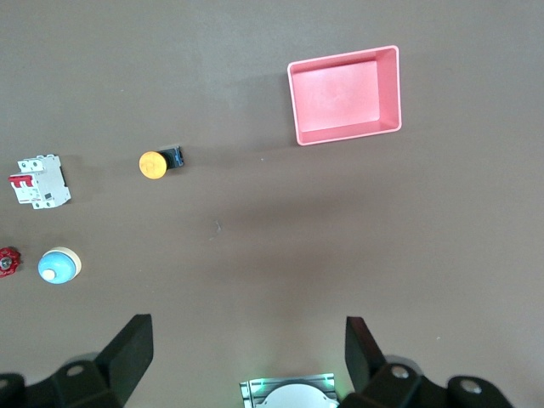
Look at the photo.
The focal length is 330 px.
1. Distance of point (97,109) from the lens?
507 millimetres
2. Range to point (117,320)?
635 millimetres
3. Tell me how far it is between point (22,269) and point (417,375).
712 millimetres
